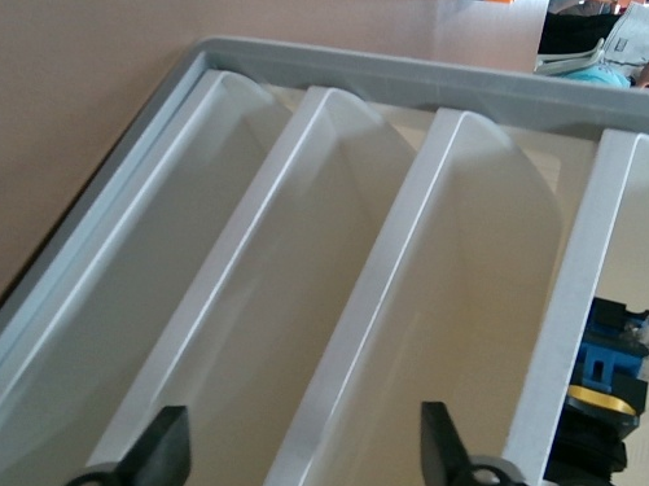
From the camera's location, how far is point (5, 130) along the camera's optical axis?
202 mm

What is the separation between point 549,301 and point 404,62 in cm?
12.1

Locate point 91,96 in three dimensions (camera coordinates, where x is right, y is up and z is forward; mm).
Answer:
(-106, 67, 229)

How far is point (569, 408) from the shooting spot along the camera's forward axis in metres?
0.151

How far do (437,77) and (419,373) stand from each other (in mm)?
133

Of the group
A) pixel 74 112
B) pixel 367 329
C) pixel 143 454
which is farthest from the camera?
pixel 74 112

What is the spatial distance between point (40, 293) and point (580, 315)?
0.212 metres

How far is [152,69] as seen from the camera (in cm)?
25.3

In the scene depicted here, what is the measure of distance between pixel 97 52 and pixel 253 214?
10.4 centimetres

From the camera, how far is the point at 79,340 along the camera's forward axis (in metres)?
0.222

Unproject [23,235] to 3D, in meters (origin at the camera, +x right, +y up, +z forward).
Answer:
(-0.132, 0.003, 0.222)

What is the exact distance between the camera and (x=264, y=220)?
21.2cm

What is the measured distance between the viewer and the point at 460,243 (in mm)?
247

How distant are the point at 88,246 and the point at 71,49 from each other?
0.085 metres

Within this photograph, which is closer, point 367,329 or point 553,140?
point 367,329

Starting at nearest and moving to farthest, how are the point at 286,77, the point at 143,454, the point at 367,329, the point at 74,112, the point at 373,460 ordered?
the point at 143,454 < the point at 367,329 < the point at 373,460 < the point at 74,112 < the point at 286,77

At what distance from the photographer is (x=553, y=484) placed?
145mm

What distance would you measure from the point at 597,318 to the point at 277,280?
0.123m

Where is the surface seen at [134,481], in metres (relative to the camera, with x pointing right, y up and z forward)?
(-0.045, -0.056, 0.119)

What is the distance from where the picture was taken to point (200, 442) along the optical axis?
19.5 centimetres

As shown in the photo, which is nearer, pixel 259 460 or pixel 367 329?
pixel 367 329

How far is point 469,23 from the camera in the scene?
0.679 meters

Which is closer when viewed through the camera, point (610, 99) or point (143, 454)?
point (143, 454)
